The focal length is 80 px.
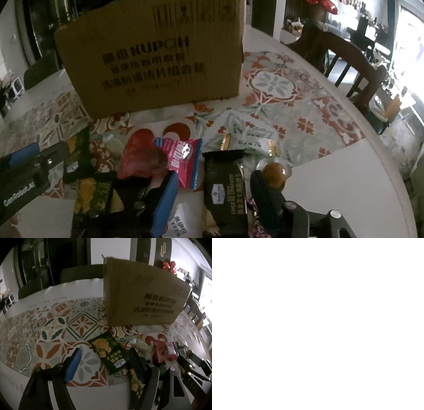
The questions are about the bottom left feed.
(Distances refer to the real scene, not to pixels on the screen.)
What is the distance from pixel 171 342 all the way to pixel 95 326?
0.671ft

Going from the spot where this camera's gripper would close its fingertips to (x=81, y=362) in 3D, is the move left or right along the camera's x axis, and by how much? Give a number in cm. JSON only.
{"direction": "left", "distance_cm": 4.4}

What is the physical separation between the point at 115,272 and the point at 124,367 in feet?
0.53

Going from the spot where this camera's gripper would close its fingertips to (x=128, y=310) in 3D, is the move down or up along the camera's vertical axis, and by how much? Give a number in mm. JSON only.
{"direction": "up", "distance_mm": 70}

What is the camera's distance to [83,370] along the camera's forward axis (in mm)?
132

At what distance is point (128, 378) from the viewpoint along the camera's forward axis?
0.399 ft

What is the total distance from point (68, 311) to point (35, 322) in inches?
5.46

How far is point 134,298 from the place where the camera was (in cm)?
13.7

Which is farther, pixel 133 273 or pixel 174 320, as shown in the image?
pixel 174 320

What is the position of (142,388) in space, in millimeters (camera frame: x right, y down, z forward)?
(64, 102, 99)

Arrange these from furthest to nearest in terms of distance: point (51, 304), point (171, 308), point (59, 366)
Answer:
point (51, 304), point (171, 308), point (59, 366)

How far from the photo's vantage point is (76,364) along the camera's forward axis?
91mm

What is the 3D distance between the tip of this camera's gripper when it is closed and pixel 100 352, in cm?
1.9

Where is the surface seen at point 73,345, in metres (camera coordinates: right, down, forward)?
(-0.070, 0.038, 0.166)

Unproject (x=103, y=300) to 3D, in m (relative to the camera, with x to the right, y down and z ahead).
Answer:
(-0.005, -0.102, 0.287)

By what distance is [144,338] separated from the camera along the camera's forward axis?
178 mm

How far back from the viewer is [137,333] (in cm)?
18.8

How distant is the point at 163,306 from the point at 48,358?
0.949 ft

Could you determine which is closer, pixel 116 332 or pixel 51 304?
pixel 116 332

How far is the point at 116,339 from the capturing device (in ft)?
0.58

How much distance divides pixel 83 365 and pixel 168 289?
229 millimetres

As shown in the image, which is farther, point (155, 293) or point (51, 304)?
point (51, 304)

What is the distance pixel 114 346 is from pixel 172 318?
0.677ft

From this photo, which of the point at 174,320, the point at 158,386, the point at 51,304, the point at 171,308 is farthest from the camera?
the point at 51,304

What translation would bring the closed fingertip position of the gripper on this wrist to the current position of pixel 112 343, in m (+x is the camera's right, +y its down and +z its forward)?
(0.016, -0.004, 0.027)

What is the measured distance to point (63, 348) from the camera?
0.16 meters

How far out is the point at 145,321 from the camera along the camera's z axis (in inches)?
7.59
